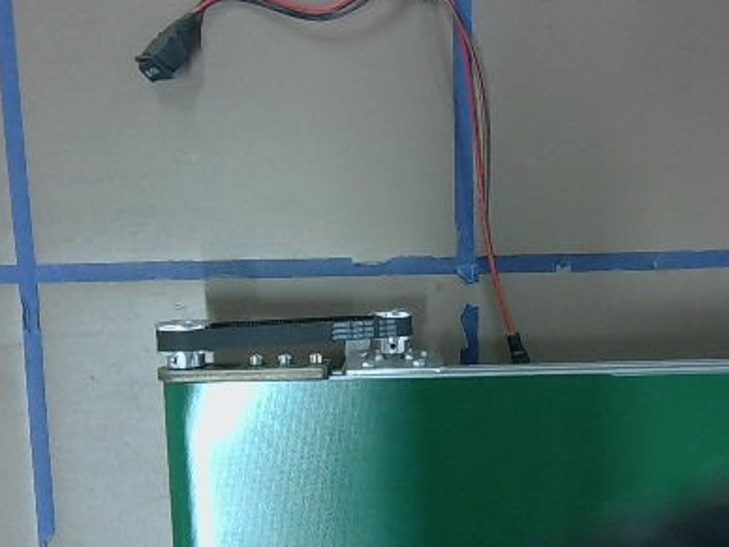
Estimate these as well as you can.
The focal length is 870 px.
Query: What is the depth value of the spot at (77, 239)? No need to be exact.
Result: 485 mm
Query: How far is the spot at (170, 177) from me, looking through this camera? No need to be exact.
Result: 481 mm
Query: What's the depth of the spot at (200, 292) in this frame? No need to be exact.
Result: 485 mm
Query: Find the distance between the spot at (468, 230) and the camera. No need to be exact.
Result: 477 mm
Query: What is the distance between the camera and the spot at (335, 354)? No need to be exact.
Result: 439 mm
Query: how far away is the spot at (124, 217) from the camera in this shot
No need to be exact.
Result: 483 mm
